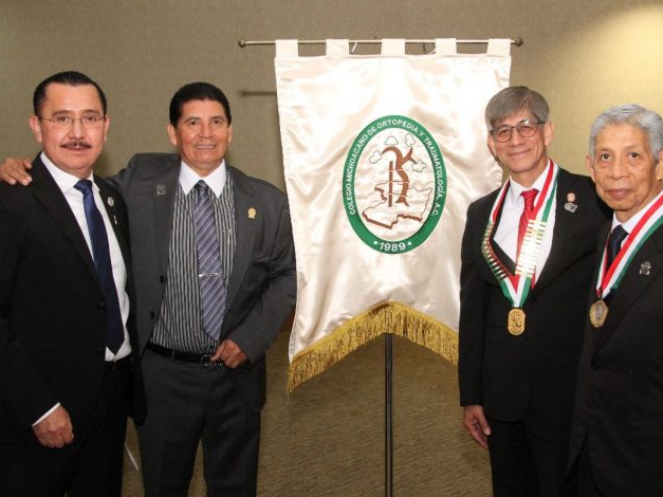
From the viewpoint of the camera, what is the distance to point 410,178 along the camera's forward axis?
8.75 ft

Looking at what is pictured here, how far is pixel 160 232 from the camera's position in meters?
2.35

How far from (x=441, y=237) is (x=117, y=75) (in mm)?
4738

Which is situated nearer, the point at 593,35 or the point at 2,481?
the point at 2,481

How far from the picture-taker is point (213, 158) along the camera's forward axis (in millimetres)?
2348

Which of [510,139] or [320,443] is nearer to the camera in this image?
[510,139]

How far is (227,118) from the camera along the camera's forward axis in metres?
2.41

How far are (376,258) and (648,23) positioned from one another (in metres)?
4.85

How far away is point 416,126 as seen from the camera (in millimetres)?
2659

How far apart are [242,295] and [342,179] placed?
67 centimetres

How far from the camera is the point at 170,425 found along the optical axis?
2387 mm

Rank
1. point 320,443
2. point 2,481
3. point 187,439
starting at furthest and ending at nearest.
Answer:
point 320,443
point 187,439
point 2,481

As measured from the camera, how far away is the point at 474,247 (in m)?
2.24

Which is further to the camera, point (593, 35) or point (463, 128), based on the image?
point (593, 35)

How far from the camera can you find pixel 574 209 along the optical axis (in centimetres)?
205

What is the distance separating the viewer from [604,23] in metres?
6.00

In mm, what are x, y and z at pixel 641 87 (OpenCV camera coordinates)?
(3034, -1579, 6055)

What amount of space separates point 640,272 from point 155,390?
67.7 inches

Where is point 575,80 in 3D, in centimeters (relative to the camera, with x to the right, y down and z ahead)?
(240, -164, 608)

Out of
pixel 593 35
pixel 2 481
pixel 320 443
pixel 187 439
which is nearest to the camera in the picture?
pixel 2 481

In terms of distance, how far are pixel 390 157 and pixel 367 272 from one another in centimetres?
51

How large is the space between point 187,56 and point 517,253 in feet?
16.4

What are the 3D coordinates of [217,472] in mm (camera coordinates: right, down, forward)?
(-449, 880, 2489)
